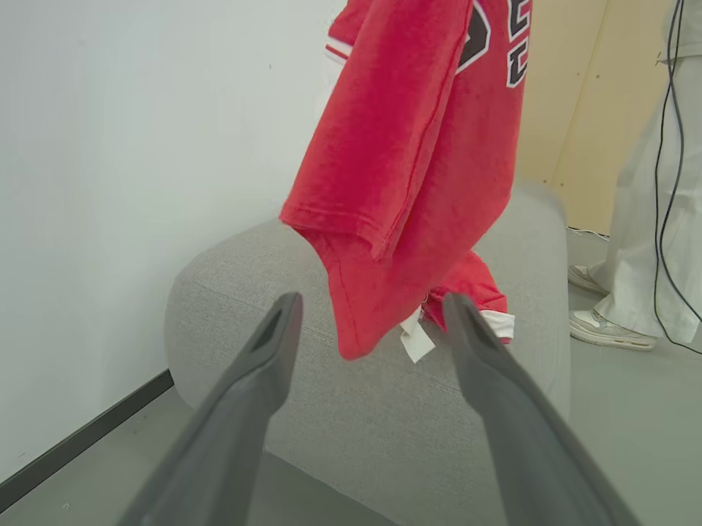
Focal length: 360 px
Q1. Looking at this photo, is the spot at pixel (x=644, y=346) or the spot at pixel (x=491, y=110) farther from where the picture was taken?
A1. the spot at pixel (x=644, y=346)

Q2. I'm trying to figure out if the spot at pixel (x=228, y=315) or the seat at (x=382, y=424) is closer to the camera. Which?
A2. the seat at (x=382, y=424)

